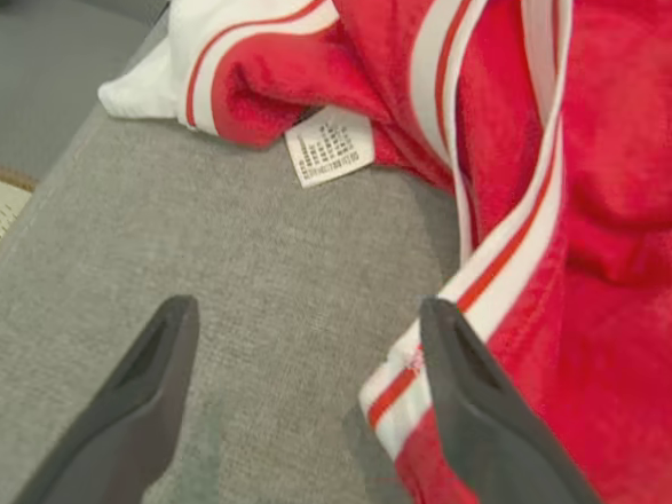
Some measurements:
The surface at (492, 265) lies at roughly 0.145 m from the camera.
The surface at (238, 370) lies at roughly 0.174 m from the camera.
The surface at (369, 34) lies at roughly 0.178 m from the camera.
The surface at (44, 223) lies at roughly 0.205 m from the camera.
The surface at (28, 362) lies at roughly 0.177 m from the camera.
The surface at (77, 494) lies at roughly 0.063 m from the camera.
